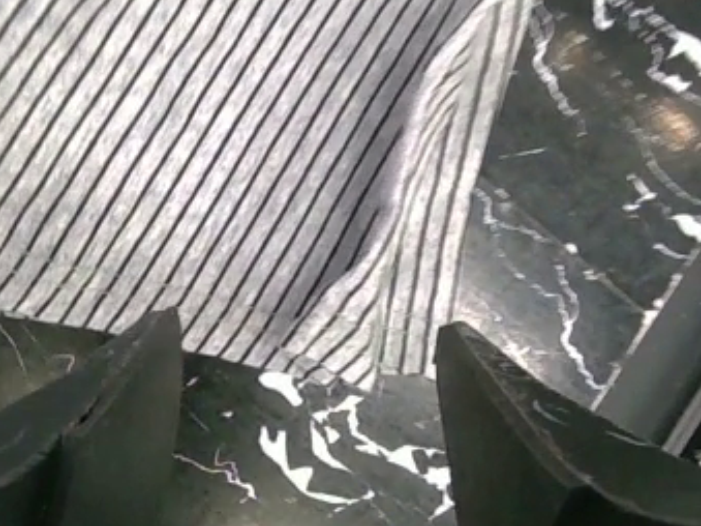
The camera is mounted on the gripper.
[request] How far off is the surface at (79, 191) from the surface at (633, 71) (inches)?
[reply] Roughly 6.9 inches in a straight line.
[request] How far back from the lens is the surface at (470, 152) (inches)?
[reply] Roughly 9.7 inches.
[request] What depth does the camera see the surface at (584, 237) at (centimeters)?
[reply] Somewhere near 25.7 centimeters.
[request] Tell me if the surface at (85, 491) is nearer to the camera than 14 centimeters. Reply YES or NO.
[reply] YES
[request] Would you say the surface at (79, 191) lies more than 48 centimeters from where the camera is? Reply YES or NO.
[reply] NO
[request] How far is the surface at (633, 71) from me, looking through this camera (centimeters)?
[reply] Roughly 25.9 centimeters from the viewpoint.
